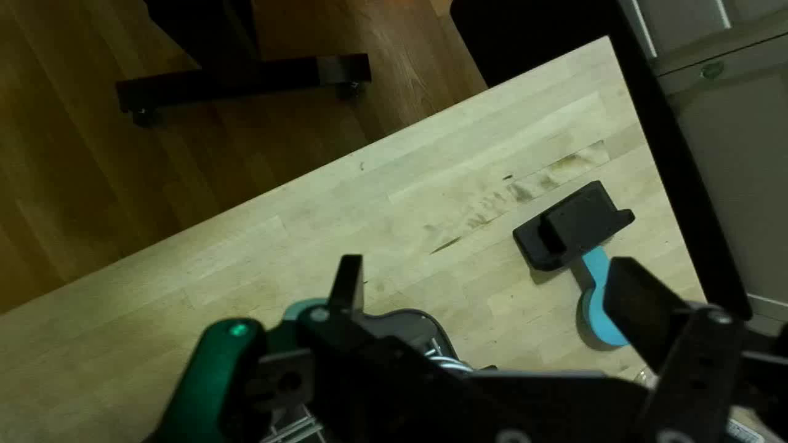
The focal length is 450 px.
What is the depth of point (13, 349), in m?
0.384
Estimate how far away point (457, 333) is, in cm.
45.1
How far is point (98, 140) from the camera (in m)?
1.208
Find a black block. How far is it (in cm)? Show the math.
Location: (572, 228)
Opposite edges: (524, 257), (612, 202)
Apparent size = √((612 - 524)² + (257 - 202)²) = 104 px
Actual size ≈ 9.8 cm
Distance from the camera = focal length · actual size / apparent size = 450 · 9.8 / 104 = 42.4 cm
